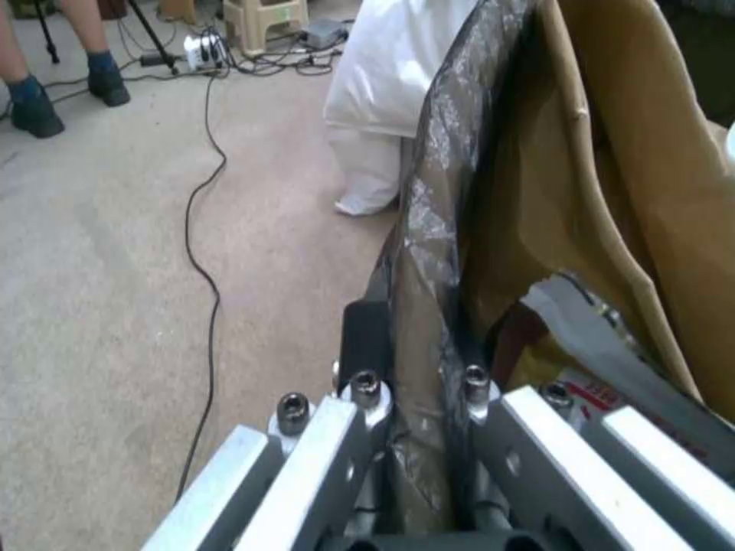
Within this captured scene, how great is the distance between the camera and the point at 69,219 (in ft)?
3.187

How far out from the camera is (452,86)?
0.146 metres

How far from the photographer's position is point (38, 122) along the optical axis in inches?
49.73

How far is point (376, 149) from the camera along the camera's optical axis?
0.870 meters

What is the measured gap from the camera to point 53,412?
0.626m

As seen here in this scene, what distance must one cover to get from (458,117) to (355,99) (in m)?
0.709

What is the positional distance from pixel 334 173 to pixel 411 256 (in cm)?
102.0

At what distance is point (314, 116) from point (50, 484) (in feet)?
3.585

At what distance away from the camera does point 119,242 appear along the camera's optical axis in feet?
2.994

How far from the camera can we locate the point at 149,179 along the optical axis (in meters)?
1.095

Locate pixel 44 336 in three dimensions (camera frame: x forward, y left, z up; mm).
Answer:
(728, 631, -84)

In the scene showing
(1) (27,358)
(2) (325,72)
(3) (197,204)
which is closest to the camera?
(1) (27,358)

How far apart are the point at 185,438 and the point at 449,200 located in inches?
23.84

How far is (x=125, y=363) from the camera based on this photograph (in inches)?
27.15

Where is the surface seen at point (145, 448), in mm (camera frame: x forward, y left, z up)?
(589, 349, -201)

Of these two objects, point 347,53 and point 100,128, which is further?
point 100,128

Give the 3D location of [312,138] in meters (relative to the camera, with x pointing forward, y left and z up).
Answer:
(1.262, 0.183, 0.353)

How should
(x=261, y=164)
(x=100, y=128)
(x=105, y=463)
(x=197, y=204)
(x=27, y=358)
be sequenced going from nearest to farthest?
1. (x=105, y=463)
2. (x=27, y=358)
3. (x=197, y=204)
4. (x=261, y=164)
5. (x=100, y=128)

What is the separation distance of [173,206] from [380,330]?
1040mm

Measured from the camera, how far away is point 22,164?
114.9 cm

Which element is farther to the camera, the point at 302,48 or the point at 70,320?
the point at 302,48

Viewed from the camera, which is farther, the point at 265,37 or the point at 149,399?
the point at 265,37

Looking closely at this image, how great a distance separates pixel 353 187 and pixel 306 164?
0.254m
